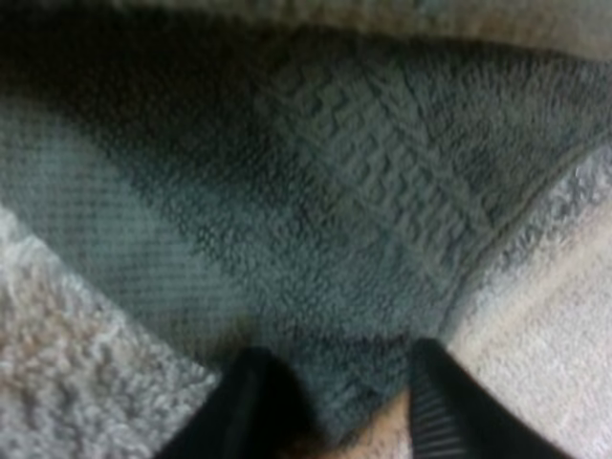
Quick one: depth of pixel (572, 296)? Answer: 137 millimeters
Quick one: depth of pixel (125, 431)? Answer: 90 millimeters
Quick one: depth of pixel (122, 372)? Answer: 91 millimeters
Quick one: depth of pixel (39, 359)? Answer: 85 millimeters
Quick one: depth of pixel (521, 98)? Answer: 117 millimeters
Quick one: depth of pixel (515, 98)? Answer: 116 millimeters
